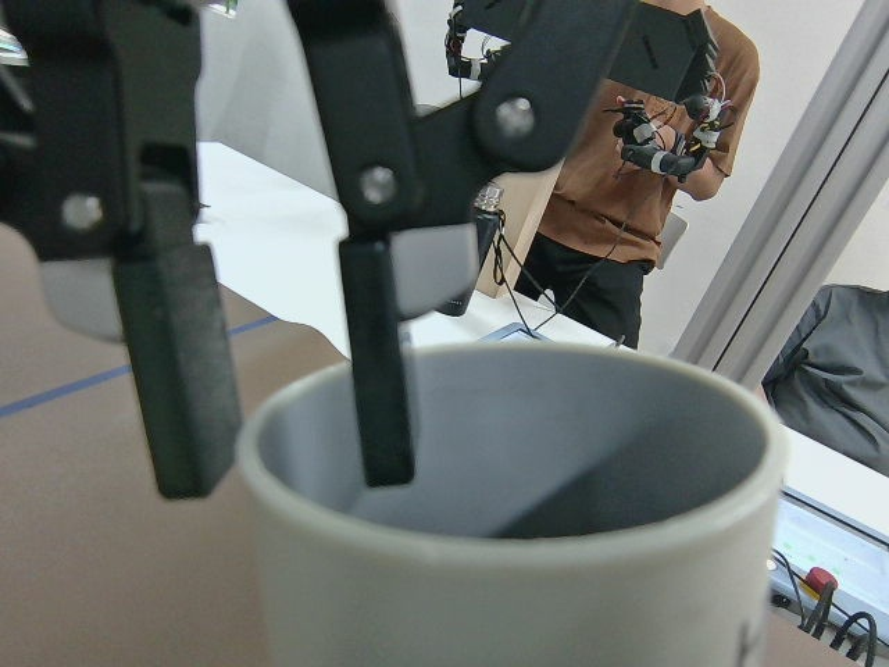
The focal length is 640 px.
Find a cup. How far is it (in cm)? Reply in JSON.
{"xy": [581, 521], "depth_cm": 14.8}
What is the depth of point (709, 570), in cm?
8.3
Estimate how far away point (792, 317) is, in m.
0.431
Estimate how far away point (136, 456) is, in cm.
44.9
